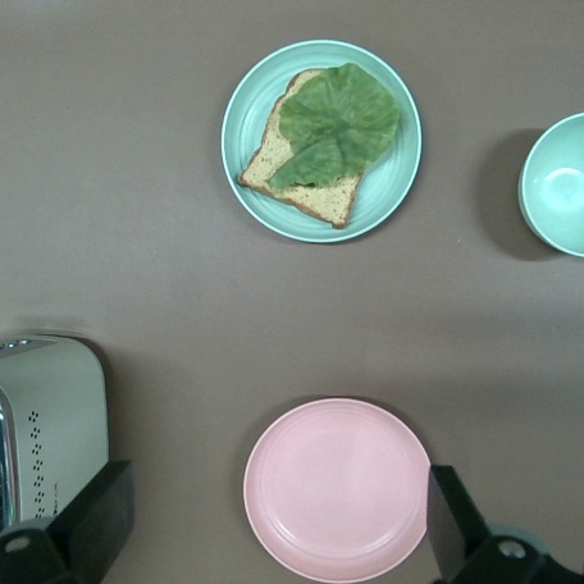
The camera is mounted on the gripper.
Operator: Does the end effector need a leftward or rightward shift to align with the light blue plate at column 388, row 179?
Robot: right
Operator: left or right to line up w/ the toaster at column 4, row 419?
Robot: left
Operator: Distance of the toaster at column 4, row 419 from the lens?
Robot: approximately 14.3 inches
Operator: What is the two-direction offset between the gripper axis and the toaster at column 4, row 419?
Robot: left: 8.6 inches; down: 1.6 inches
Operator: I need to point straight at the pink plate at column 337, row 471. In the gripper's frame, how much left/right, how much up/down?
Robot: right: 1.4 inches; down: 6.0 inches
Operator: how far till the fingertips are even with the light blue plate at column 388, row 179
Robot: approximately 14.0 inches
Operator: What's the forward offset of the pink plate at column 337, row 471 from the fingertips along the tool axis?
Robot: approximately 14.2 inches
